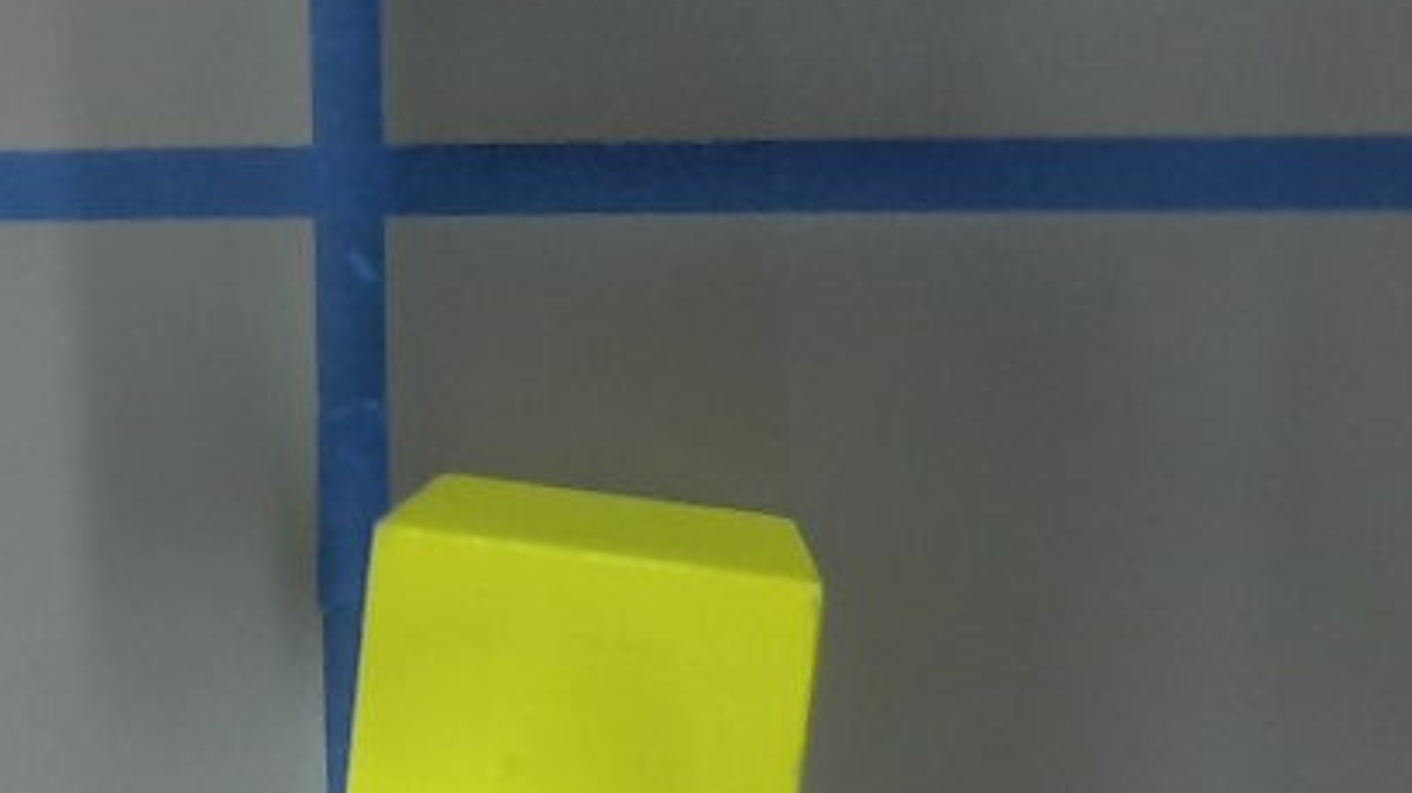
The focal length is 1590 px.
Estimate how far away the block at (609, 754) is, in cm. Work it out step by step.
Physical span ≈ 4.8 cm
Edge pixels: (354, 722), (797, 778)
Span in the image = √((797 - 354)² + (778 - 722)²) = 447 px
Depth = focal length · physical span / span in the image = 1590 · 4.8 / 447 = 17.1 cm
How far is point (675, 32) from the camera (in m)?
0.214
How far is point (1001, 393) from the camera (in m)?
0.215
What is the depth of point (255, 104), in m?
0.219
